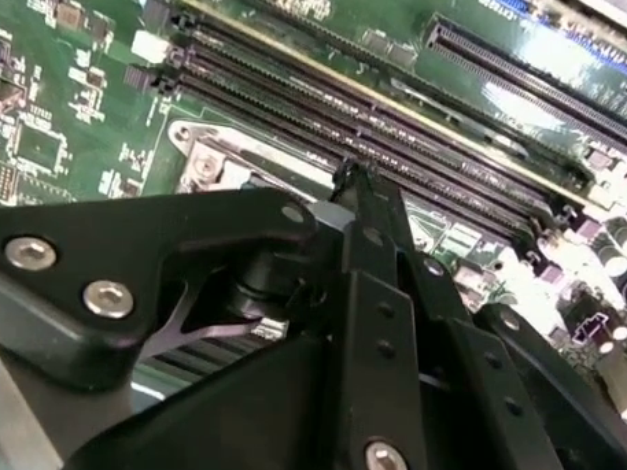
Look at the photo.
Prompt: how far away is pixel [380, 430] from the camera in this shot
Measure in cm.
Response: around 6.7 cm

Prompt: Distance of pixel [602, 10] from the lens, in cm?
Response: around 9.6 cm

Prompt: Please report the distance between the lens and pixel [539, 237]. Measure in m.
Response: around 0.186 m

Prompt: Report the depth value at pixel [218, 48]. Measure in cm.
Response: around 17.4 cm

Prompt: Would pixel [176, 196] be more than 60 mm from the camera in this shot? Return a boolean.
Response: true

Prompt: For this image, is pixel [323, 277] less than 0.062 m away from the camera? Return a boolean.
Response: false

